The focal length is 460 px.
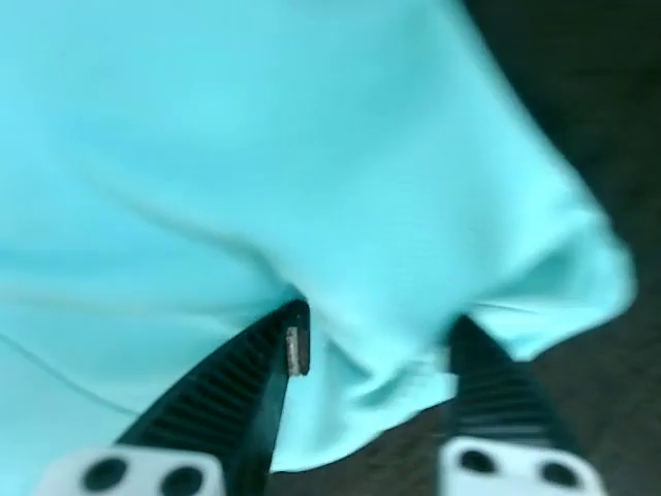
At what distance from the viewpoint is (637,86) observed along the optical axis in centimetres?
10.2

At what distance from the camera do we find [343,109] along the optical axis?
0.10m

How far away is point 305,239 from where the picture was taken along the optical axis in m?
0.12

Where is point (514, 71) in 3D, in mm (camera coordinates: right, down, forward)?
(36, -38, 101)

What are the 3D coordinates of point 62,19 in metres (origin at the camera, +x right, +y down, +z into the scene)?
(-0.058, -0.047, 0.096)

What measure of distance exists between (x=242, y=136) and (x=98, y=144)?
33 millimetres

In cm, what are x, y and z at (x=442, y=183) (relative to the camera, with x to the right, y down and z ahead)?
(2.3, -1.6, 11.1)

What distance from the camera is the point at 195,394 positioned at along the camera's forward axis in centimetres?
9.3

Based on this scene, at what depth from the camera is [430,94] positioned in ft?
0.34

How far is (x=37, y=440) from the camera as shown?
0.446ft

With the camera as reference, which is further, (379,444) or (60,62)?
(379,444)

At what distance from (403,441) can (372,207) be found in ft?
0.24

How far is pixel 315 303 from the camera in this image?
0.409 feet

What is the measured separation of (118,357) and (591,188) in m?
0.13

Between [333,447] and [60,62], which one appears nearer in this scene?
[60,62]

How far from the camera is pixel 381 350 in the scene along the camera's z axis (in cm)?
12.9

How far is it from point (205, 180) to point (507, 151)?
0.07 metres

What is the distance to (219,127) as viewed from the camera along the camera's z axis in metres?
0.11

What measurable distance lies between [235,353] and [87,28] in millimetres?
76

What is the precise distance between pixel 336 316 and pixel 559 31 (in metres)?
0.08
